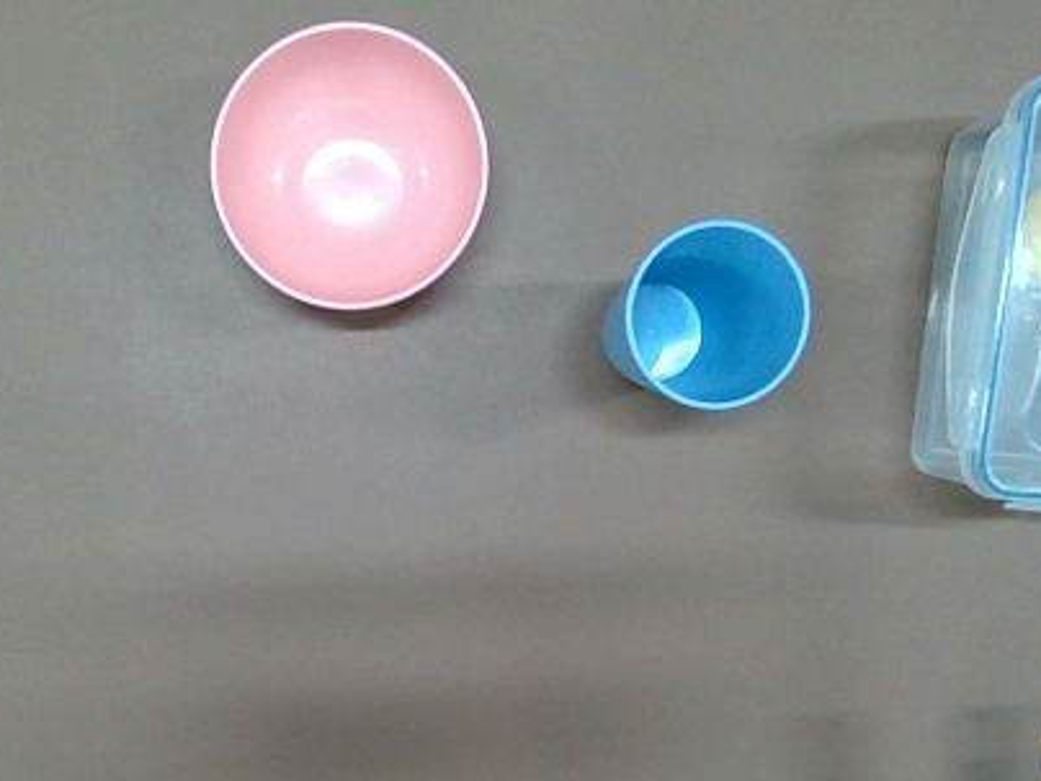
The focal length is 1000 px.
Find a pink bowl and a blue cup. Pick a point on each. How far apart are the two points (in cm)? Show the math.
Pink bowl: pixel (349, 135), depth ≈ 51.7 cm
Blue cup: pixel (709, 323), depth ≈ 53.3 cm
Offset in the image plane ≈ 21.5 cm
Depth offset = 53.3 − 51.7 = 1.6 cm
Distance = √(offset in the image plane² + depth offset²) = √(21.5² + 1.6²) = 21.6 cm
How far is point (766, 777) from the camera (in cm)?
58.2
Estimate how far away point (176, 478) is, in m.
0.555
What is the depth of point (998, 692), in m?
0.577
